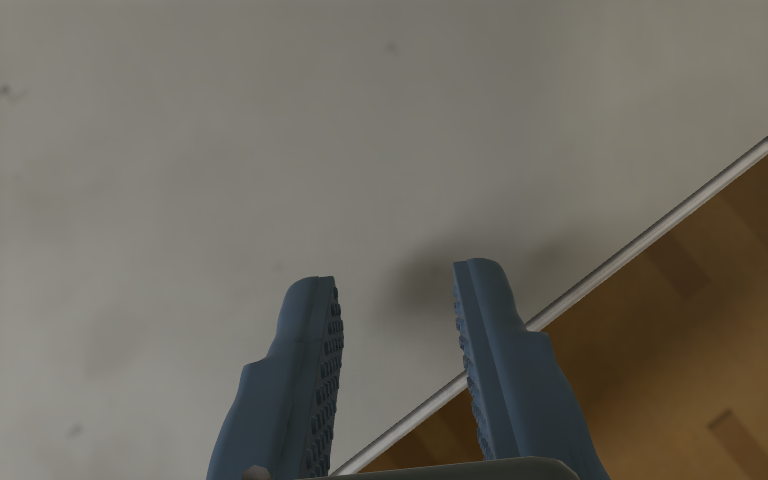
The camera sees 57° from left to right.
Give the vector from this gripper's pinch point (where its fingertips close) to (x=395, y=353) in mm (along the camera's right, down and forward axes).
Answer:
(0, 16, 21)

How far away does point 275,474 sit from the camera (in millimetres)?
100

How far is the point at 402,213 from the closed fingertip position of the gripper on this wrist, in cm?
3.4

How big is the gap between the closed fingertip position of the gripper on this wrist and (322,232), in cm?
3.7

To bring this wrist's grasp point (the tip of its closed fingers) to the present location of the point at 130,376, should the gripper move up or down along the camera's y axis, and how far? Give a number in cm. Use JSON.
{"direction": "down", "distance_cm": 2.3}

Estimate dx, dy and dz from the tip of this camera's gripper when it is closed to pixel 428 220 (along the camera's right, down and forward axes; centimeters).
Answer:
(0.9, -1.9, 2.6)

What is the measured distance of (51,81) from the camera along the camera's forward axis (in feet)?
0.679

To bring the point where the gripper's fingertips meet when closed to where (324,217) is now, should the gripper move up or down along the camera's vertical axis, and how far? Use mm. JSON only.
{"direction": "up", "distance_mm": 20}

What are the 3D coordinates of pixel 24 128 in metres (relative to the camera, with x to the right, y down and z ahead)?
(-0.103, -0.032, 0.205)

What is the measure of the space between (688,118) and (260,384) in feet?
0.453

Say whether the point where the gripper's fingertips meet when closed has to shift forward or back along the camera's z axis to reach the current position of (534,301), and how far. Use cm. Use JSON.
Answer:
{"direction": "forward", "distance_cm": 2.1}

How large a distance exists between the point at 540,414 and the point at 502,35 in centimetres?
12.7

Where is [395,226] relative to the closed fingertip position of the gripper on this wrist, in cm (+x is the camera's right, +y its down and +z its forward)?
(0.0, -1.8, 2.6)

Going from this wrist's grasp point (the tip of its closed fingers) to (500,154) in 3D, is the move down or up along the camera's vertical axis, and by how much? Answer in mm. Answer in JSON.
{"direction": "up", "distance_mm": 38}

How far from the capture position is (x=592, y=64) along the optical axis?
0.197 metres

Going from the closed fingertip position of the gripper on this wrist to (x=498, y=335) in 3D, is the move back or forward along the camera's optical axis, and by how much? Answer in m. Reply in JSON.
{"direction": "back", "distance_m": 0.041}

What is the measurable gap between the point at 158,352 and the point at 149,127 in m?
0.063

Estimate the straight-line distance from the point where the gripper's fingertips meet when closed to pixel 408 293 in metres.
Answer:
0.023

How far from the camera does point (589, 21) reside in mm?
199

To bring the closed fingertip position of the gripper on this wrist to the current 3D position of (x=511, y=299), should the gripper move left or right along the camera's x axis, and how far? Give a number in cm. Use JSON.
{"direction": "right", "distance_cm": 2.3}
